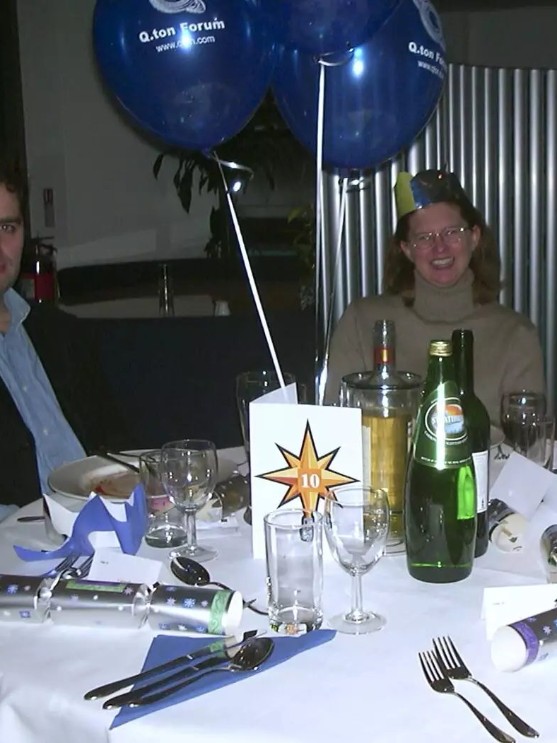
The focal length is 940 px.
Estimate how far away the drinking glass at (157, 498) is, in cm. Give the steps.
Edges: (159, 450), (166, 548)
Real size ~ 15.0 cm
Apparent size = sqrt((166 - 159)**2 + (548 - 450)**2) = 98 px
Depth = focal length * real size / apparent size = 940 * 15.0 / 98 = 143.9 cm
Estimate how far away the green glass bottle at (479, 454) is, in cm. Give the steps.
Edges: (460, 329), (485, 553)
Real size ~ 33.0 cm
Apparent size = sqrt((485 - 460)**2 + (553 - 329)**2) = 225 px
Depth = focal length * real size / apparent size = 940 * 33.0 / 225 = 137.9 cm
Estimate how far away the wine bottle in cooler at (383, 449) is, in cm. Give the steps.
Edges: (378, 320), (397, 551)
Real size ~ 34.3 cm
Apparent size = sqrt((397 - 378)**2 + (551 - 320)**2) = 232 px
Depth = focal length * real size / apparent size = 940 * 34.3 / 232 = 139.0 cm
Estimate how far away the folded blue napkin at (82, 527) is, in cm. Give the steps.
Edges: (14, 547), (147, 516)
Real size ~ 18.9 cm
Apparent size = sqrt((147 - 14)**2 + (547 - 516)**2) = 137 px
Depth = focal length * real size / apparent size = 940 * 18.9 / 137 = 129.7 cm
